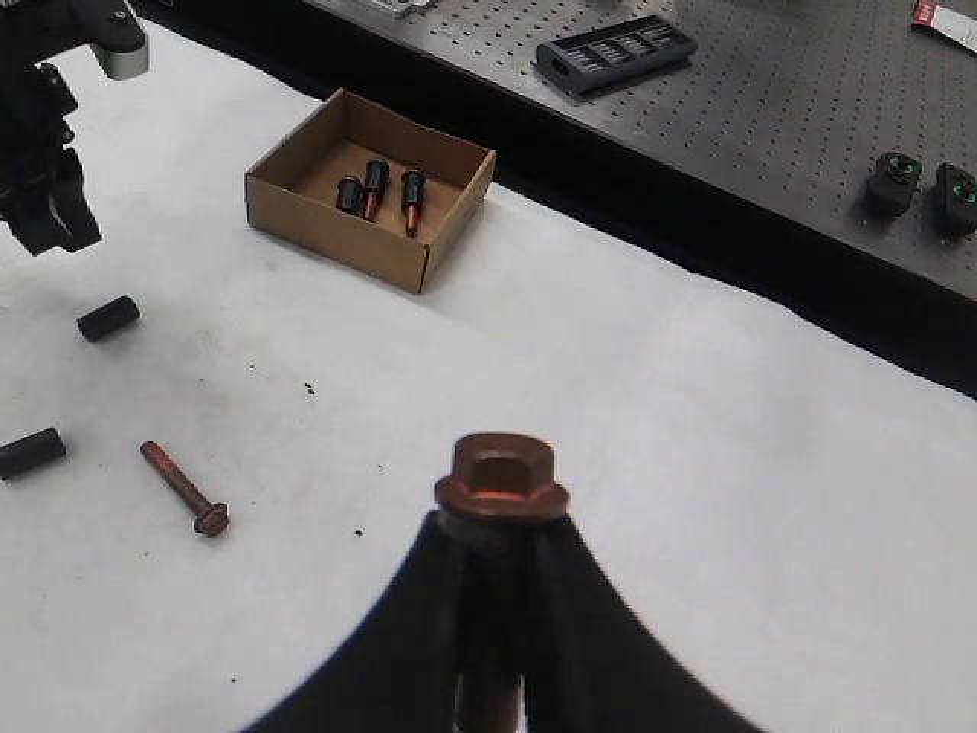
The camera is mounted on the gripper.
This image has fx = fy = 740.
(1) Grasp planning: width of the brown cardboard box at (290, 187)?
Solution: 155 millimetres
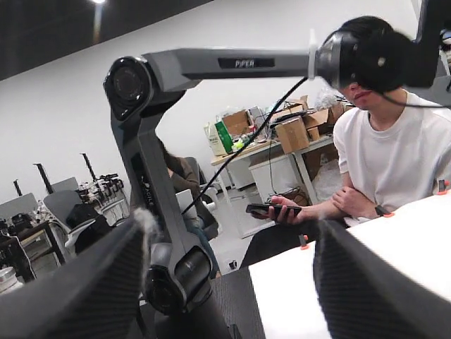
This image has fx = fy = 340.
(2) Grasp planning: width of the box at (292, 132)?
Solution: 184 millimetres
